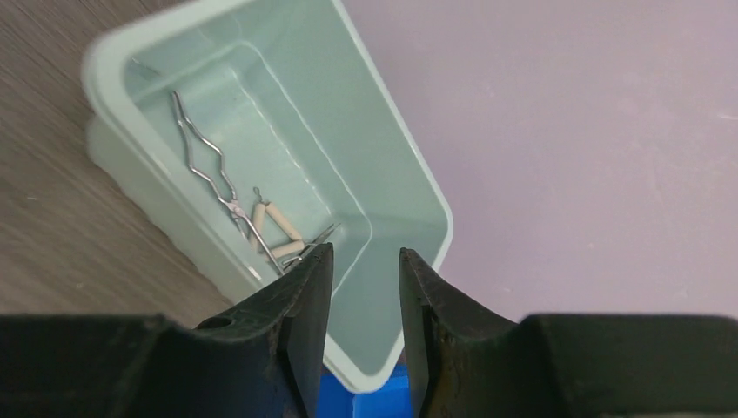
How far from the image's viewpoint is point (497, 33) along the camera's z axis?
316 millimetres

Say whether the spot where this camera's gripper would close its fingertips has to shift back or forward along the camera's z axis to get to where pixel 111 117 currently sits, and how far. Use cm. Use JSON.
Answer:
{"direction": "forward", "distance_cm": 3.1}

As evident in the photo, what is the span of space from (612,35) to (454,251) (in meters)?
0.334

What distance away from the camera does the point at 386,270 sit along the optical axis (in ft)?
1.282

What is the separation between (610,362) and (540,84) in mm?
351

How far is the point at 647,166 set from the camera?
34.7cm

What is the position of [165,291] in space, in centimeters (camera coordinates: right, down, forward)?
(-17.6, 6.9, 32.0)

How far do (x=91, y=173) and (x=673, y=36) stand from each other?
17.67 inches

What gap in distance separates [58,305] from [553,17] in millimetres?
427

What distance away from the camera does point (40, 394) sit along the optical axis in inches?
1.18

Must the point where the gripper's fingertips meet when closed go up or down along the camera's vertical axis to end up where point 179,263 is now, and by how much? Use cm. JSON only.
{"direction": "down", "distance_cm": 3.0}

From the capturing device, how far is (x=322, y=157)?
421 millimetres

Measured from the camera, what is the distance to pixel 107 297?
0.288m

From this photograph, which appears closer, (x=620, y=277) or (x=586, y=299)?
(x=620, y=277)

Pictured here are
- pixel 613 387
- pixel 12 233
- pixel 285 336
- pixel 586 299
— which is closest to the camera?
pixel 613 387

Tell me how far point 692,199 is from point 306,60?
0.385m

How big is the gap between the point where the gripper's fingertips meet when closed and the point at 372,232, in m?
0.299

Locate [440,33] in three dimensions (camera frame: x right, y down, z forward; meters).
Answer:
(0.062, -0.158, 0.336)

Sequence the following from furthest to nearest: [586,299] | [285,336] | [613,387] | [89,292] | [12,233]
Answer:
1. [586,299]
2. [89,292]
3. [12,233]
4. [285,336]
5. [613,387]

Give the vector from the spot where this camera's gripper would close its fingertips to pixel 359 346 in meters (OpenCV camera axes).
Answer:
(-0.007, 0.100, 0.175)

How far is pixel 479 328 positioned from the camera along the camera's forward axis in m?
0.071

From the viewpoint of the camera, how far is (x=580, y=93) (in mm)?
325

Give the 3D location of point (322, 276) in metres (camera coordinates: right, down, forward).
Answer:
(-0.015, 0.021, 0.119)

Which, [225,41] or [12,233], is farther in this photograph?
[225,41]

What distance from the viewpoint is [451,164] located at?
437 mm

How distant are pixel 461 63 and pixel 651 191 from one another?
0.223 m

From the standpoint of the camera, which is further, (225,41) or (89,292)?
(225,41)
